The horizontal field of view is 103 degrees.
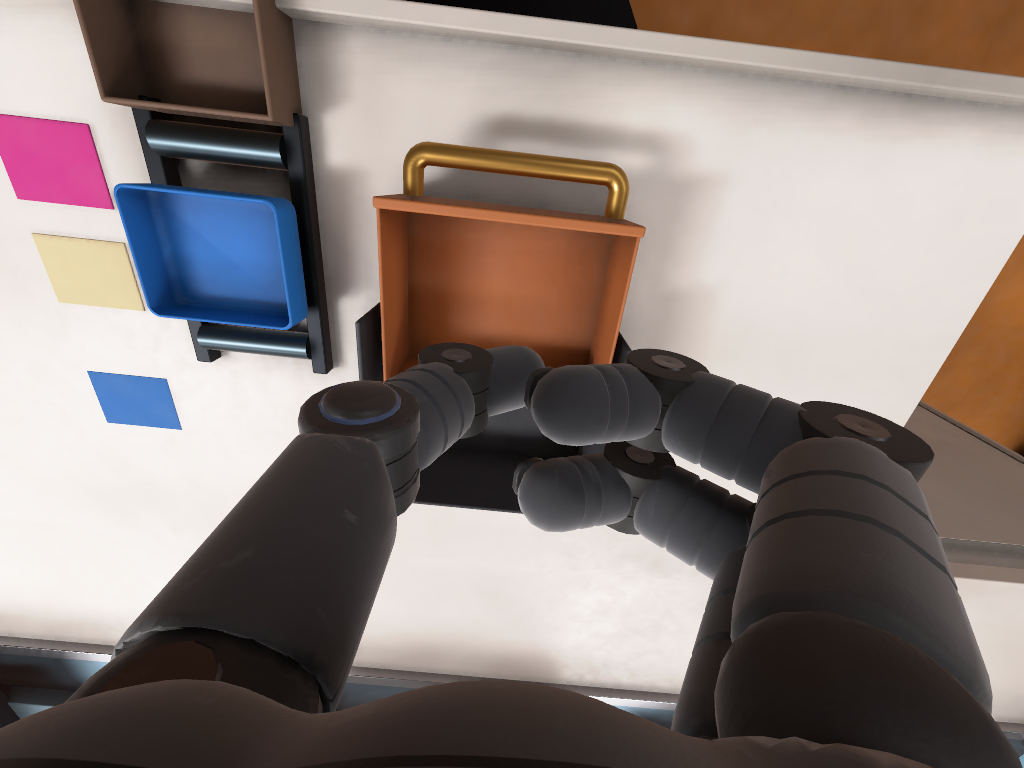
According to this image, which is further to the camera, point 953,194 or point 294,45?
point 953,194

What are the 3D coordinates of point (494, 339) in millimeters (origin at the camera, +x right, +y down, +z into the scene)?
(-18, -47, 427)

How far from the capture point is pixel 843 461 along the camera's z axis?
7.1 cm

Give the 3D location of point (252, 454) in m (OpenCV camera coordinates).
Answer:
(-0.328, 0.089, 0.515)

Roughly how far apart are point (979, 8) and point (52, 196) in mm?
1766

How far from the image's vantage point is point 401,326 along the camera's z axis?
0.40 metres

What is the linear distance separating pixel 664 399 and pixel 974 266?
516 mm

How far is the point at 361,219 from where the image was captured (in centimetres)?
38.8

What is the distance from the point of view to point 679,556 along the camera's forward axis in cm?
11.0

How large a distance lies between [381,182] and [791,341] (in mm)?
442

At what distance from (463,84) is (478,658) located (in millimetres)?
799

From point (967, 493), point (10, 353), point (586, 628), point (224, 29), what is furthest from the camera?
point (967, 493)

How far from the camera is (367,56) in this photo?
1.093 ft

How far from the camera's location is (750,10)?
96.1 cm

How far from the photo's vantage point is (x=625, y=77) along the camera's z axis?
33.5 cm

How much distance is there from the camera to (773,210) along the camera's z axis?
14.81 inches

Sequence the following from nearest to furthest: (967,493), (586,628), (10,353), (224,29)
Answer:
(224,29)
(10,353)
(586,628)
(967,493)

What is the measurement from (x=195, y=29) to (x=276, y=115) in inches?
4.09

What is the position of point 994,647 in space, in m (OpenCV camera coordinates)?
(0.765, 0.418, 0.647)

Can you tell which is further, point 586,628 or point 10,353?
point 586,628

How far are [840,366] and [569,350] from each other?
11.67 inches

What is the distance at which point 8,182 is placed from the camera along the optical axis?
1.253 feet

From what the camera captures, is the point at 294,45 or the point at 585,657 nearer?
the point at 294,45
